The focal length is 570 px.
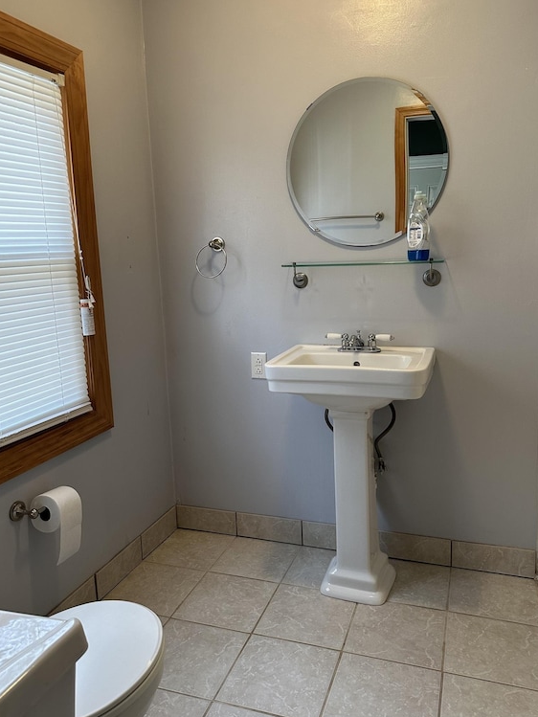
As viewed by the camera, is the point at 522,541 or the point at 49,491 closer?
the point at 49,491

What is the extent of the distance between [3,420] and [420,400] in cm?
152

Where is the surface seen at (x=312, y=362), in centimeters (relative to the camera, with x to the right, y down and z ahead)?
(18, 1, 229)

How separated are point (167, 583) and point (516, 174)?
2.08 meters

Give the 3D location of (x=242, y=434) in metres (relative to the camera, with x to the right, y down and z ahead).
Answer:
(-0.12, 0.34, 2.60)

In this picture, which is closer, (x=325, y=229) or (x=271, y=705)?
(x=271, y=705)

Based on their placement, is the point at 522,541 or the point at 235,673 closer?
the point at 235,673

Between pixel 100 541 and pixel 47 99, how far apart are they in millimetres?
1629

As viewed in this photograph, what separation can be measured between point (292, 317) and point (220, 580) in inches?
44.2

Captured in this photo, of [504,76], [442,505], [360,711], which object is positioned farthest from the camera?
[442,505]

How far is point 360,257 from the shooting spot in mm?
2260

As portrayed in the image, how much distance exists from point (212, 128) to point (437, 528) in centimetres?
193

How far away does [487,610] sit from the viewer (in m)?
2.07

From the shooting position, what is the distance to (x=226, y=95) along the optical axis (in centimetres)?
234

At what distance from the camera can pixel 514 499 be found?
2.23 meters

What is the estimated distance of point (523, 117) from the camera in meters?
1.98

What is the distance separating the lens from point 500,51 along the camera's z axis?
197cm

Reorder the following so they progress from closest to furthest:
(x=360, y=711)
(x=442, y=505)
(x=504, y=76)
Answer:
(x=360, y=711)
(x=504, y=76)
(x=442, y=505)

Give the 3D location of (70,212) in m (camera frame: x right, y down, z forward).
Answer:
(-0.71, -0.52, 2.01)

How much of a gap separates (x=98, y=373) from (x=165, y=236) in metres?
0.74

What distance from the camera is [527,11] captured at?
191cm

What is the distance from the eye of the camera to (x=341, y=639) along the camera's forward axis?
196cm

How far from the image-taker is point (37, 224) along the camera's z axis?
6.11ft
